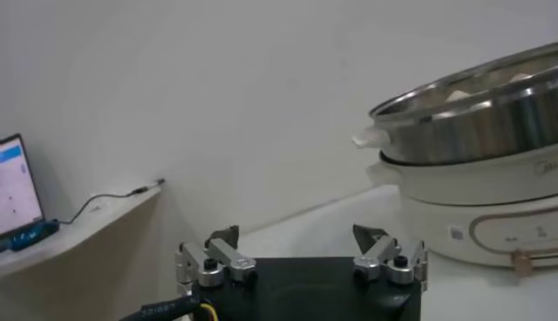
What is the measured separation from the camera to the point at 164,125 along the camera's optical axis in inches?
29.36

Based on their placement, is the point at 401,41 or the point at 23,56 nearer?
the point at 401,41

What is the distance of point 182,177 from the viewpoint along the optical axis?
0.770 meters

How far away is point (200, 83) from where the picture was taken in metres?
0.721

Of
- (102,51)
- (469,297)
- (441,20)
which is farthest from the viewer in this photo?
(102,51)

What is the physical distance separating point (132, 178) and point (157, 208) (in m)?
0.107

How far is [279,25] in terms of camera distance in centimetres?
68.5

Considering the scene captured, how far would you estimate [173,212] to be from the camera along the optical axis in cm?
79.0

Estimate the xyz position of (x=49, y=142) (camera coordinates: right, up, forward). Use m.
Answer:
(-0.633, 0.056, 0.772)

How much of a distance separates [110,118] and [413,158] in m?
0.738

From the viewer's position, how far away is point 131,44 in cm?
71.0

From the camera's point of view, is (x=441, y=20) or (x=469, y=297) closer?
(x=469, y=297)

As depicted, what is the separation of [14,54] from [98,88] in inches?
8.93

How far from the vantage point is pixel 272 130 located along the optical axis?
0.735 meters

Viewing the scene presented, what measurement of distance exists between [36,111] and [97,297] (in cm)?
56.0

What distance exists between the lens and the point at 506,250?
1.063 ft

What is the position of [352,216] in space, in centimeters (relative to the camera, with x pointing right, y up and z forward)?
(15.8, -11.9, 63.9)

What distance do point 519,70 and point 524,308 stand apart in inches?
14.69

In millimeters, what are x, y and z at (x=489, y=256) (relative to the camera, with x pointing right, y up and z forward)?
(248, -112, 339)

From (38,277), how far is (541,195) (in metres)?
1.182

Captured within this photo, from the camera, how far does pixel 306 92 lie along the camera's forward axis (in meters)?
0.712

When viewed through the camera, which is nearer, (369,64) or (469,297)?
(469,297)

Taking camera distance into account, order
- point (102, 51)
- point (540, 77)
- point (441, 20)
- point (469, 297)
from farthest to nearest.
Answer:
1. point (102, 51)
2. point (441, 20)
3. point (469, 297)
4. point (540, 77)
